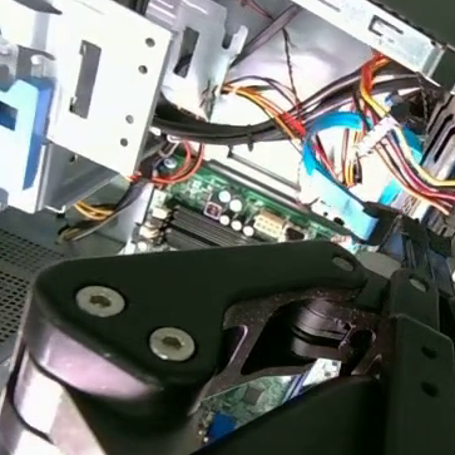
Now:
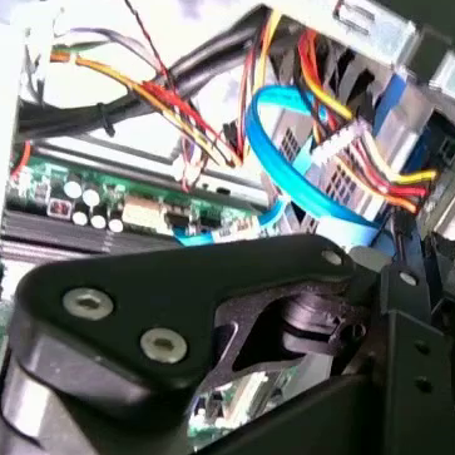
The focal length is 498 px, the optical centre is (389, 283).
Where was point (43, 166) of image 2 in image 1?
[210, 176]
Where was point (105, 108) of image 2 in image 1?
[250, 129]
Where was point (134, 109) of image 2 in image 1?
[270, 133]
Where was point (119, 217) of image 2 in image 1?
[252, 224]
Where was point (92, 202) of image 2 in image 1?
[236, 209]
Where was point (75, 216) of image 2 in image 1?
[222, 218]
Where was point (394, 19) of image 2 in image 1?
[419, 35]
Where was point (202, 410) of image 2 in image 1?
hidden
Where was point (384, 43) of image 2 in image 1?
[410, 53]
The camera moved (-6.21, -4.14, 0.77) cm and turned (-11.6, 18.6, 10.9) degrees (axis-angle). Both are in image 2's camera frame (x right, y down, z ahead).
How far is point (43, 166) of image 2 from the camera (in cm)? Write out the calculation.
Match in image 1: (210, 176)
Lens distortion: too large to triangulate
Estimated depth ≈ 26.9 cm
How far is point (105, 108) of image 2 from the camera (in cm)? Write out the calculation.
Match in image 1: (250, 129)
Lens distortion: small
Without the rotation = (250, 129) rotated by (11.6, -18.6, -10.9) degrees = (-22, 24)
Disparity in x = -22 - 105 = -127 px
Pixels from centre = -22 - 389 = -411 px
Depth = (focal length × move right - pixels from centre × move ahead) / disparity = (498 × (-6.21) - (-411) × 0.77) / (-127) = (-3092.58 - (-316.47)) / (-127) = -2776.11 / (-127) = 21.9 cm
